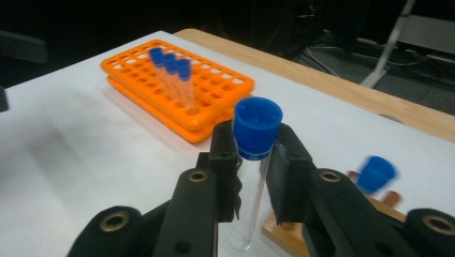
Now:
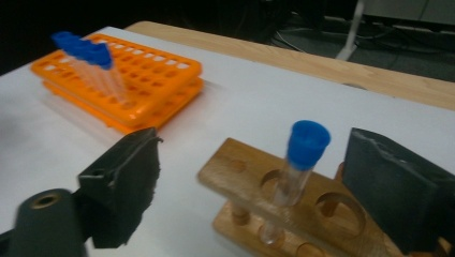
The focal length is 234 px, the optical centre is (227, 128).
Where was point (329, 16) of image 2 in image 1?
[362, 38]
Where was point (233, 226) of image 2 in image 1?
[281, 230]
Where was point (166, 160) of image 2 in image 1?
hidden
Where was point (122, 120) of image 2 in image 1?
[185, 124]
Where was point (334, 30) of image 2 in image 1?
[365, 53]
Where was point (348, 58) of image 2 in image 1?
[375, 82]
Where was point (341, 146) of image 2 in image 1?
hidden
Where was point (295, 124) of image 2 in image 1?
[368, 158]
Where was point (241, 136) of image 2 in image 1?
hidden
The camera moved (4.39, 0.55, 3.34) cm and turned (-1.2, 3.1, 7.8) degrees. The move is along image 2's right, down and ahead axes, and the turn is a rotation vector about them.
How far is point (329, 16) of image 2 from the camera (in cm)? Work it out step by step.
Same point in image 1: (362, 38)
Lens distortion: small
With the camera's turn undone = (362, 38) rotated by (1.2, -3.1, -7.8) degrees = (333, 19)
Parallax in x = 333 - 329 = 4 px, too small to triangulate
Estimated depth ~ 187.8 cm
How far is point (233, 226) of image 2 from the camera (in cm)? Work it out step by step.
Same point in image 1: (281, 230)
Lens distortion: small
With the camera's turn undone = (281, 230) rotated by (1.2, -3.1, -7.8) degrees = (280, 216)
Parallax in x = 280 - 233 = 47 px
Pixels from centre = 280 - 227 = 53 px
Depth = (focal length * move right - pixels from centre * move ahead) / parallax = (234 * 4.39 - 53 * 3.34) / 47 = (1027.26 - 177.02) / 47 = 850.24 / 47 = 18.1 cm
